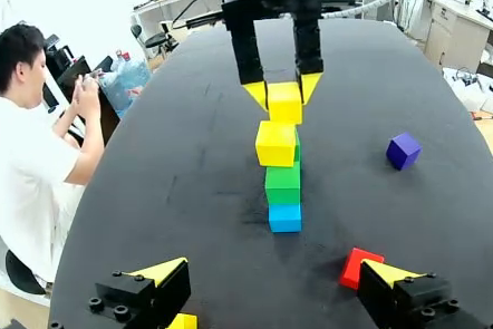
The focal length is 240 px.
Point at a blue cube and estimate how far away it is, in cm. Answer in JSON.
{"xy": [286, 216], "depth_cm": 21.7}
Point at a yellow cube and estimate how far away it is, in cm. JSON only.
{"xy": [276, 143], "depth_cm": 19.1}
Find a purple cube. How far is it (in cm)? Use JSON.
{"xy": [404, 150], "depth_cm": 24.7}
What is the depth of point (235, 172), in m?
0.29
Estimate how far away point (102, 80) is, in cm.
141.8
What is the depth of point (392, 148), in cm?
26.5
